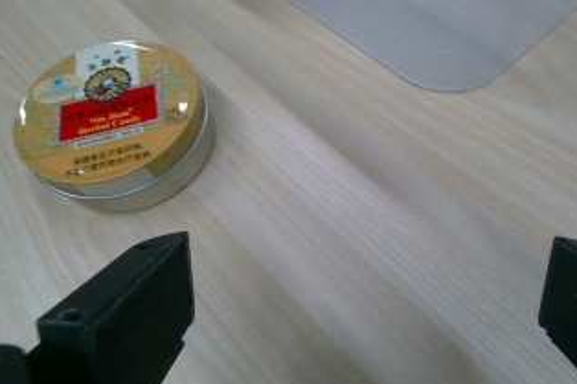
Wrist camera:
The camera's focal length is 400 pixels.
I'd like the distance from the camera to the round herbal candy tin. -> 145 millimeters.
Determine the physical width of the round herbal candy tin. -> 67 millimeters.
